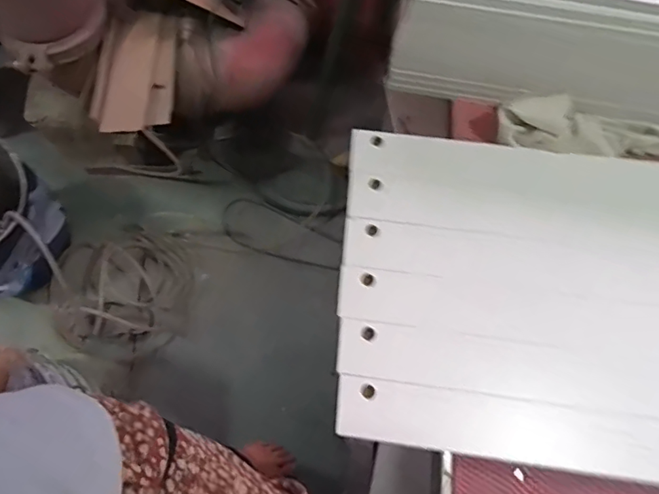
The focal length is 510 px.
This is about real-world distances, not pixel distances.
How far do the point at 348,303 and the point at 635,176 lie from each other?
0.38 metres

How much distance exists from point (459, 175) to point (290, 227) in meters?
0.75

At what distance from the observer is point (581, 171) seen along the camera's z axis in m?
0.67

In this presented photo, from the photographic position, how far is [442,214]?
0.64m

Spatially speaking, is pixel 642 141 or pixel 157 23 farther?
pixel 157 23

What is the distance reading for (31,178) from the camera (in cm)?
102.8

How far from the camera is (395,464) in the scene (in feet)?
2.82

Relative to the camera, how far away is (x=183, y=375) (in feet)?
3.98

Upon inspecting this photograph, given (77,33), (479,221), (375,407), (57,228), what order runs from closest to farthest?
(375,407) < (479,221) < (77,33) < (57,228)

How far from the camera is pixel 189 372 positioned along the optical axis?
1.22m

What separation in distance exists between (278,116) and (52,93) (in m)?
0.58

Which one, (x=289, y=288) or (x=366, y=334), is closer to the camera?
(x=366, y=334)

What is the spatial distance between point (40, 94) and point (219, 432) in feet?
3.06

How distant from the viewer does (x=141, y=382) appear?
3.889 ft

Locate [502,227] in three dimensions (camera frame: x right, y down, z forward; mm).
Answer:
(192, -24, 640)

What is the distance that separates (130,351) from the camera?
121.6 cm

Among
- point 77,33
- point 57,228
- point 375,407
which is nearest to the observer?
point 375,407

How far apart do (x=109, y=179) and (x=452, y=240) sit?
98.2 centimetres

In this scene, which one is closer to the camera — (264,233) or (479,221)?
(479,221)

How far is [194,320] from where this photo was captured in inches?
49.33

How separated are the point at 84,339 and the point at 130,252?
0.24 metres

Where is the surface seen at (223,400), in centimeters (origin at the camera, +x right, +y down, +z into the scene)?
(-26.6, 37.3, 122.1)

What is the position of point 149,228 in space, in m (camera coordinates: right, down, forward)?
(-0.478, -0.050, 1.278)
